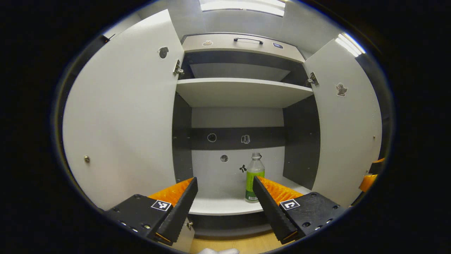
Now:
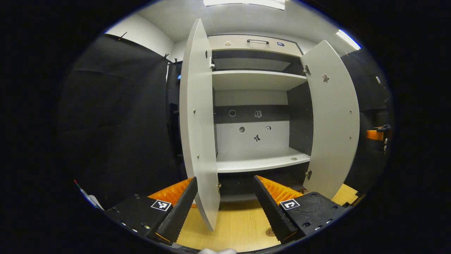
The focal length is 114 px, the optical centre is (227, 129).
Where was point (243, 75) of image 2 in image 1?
[224, 85]
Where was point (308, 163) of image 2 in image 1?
hidden
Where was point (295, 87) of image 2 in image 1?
[294, 103]
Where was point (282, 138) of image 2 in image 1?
[274, 168]
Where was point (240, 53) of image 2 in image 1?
[224, 56]
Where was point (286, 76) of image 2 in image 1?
[285, 87]
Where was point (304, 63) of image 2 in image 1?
[309, 70]
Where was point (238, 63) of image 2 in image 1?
[221, 71]
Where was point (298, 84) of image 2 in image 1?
[300, 99]
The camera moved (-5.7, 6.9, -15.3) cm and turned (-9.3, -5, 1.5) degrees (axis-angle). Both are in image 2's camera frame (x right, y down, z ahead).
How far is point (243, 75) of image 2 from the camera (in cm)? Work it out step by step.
In image 1: (224, 85)
Lens distortion: too large to triangulate
Depth by eye ≈ 44.0 cm
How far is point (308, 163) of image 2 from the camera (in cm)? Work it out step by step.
In image 1: hidden, so can't triangulate
Depth by eye ≈ 45.5 cm
